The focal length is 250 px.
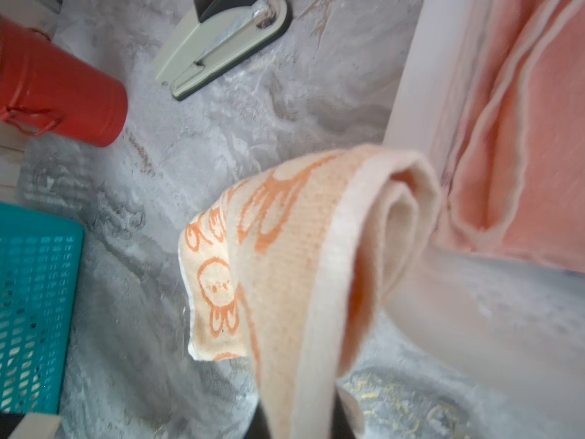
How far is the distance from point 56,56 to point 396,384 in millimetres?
436

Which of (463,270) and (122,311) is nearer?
(463,270)

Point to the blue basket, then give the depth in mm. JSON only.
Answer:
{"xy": [11, 304], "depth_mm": 274}

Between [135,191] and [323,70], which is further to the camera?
[135,191]

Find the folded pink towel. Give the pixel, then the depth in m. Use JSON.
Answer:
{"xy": [570, 152], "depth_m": 0.121}

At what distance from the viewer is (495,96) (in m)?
0.12

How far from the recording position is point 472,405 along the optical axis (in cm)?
16.5

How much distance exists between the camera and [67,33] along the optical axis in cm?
39.9

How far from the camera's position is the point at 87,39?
374 mm

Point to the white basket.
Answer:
(406, 113)

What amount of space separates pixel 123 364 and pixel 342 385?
263 mm

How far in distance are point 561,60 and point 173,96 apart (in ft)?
1.05

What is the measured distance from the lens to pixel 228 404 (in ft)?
0.78

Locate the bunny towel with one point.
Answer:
(285, 247)

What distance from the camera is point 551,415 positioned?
0.490ft

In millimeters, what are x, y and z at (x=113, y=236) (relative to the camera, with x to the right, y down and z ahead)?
(-229, 20, 319)

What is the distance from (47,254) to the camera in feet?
0.98

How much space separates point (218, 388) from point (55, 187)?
37.9 centimetres

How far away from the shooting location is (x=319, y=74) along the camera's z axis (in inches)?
8.74

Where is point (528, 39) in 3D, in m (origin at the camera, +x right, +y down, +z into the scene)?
(0.108, -0.077, 0.108)
